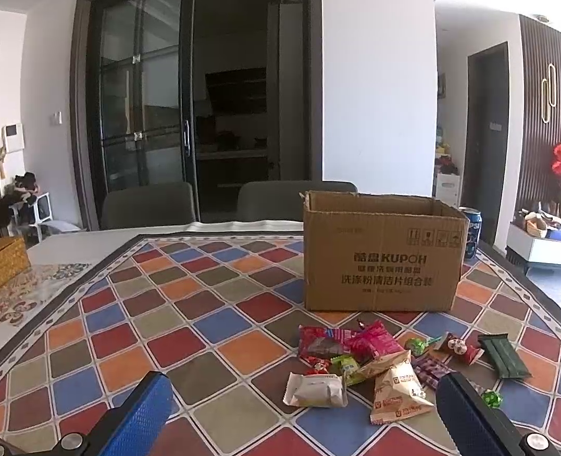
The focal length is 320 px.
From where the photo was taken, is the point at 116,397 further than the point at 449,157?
No

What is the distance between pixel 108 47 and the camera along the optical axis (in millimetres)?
1620

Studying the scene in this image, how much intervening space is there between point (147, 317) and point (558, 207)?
10.046 feet

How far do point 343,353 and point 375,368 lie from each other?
57 millimetres

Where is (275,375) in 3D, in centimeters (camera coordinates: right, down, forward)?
(-0.8, 16.4, 33.2)

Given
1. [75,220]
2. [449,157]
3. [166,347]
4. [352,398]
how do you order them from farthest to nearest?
1. [449,157]
2. [75,220]
3. [166,347]
4. [352,398]

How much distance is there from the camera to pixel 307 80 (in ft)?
5.102

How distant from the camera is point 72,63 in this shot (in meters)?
1.566

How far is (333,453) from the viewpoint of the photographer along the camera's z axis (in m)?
0.225

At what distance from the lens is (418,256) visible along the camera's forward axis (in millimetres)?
406

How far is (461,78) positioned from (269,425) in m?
4.090

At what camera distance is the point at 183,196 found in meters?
1.078

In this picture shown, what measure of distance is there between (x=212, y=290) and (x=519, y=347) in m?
0.497

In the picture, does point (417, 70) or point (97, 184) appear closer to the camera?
point (417, 70)

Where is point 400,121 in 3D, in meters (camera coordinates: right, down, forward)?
(0.599, -0.567, 1.507)

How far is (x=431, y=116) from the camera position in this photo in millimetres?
1477

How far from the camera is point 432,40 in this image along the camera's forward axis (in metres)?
1.350

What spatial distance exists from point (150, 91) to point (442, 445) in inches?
80.73

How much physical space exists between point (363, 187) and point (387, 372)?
143.1 centimetres

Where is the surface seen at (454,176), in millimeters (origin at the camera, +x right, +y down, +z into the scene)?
(2034, -684, 3374)

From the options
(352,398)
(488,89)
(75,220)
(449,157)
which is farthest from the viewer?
(449,157)

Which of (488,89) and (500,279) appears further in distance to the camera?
(488,89)

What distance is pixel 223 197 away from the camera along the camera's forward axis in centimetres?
371.3
